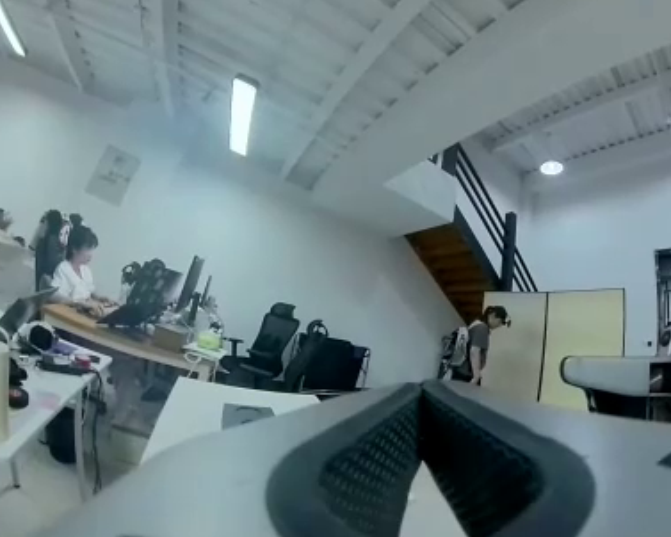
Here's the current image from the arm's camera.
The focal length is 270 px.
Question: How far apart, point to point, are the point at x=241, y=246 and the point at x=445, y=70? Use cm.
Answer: Somewhere around 354.2 cm.

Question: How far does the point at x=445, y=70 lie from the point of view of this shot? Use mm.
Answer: I'd say 1640 mm.

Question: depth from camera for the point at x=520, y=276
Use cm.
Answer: About 450.0 cm from the camera.

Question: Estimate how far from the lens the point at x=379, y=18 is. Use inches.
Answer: Estimated at 61.1 in.

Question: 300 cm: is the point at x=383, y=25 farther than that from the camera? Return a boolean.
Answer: False

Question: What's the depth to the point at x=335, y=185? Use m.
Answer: About 3.813 m.

